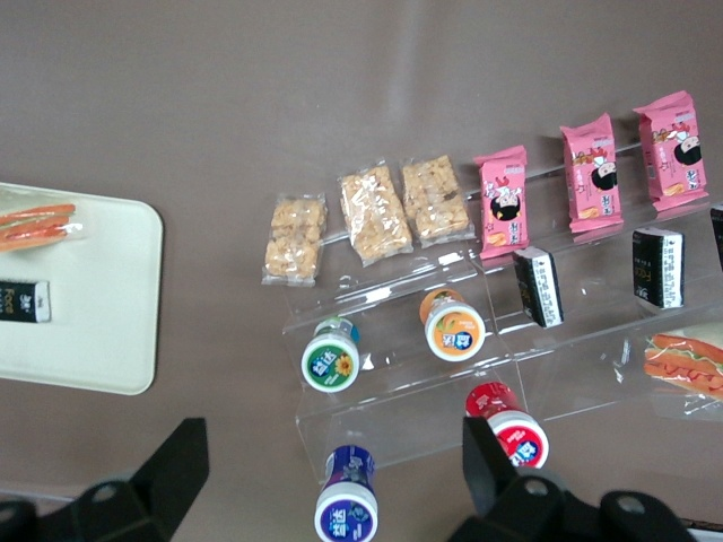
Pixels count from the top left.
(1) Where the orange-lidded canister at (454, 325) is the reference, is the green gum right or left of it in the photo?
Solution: left
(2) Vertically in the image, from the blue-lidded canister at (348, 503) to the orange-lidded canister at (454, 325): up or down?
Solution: up
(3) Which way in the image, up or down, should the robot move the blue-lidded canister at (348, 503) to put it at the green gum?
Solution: up
